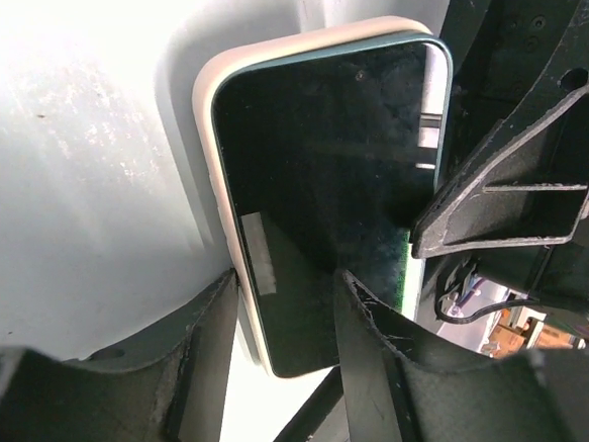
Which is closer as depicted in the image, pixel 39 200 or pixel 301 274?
pixel 39 200

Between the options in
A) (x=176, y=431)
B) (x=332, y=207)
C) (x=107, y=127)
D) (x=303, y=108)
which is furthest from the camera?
(x=332, y=207)

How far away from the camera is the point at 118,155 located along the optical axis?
10.2cm

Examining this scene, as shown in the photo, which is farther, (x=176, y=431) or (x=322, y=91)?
(x=322, y=91)

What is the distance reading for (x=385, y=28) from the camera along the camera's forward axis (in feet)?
0.39

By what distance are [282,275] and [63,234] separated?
75 mm

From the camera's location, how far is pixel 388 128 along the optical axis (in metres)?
0.13

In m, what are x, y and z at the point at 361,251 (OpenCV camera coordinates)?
(0.026, 0.012, 0.156)

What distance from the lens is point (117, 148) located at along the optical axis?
0.332 feet

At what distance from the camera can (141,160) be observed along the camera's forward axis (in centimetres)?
10.8

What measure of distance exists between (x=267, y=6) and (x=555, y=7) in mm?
111

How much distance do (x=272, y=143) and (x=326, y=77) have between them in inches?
0.97

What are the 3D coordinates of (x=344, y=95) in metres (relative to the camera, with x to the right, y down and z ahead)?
(0.015, -0.038, 0.121)

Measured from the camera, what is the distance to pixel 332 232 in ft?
0.48

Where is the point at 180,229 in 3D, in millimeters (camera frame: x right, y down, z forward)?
(-37, 3, 126)

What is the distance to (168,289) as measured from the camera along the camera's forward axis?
129 millimetres

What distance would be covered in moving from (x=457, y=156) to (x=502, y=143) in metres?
0.03

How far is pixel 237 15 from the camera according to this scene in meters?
0.12

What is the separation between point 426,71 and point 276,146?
0.05m

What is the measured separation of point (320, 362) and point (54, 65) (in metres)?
0.15

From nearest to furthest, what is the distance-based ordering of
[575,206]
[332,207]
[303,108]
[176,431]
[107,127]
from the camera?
[176,431] < [107,127] < [303,108] < [332,207] < [575,206]

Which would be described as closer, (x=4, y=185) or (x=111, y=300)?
(x=4, y=185)

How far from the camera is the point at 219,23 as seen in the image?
4.46 inches
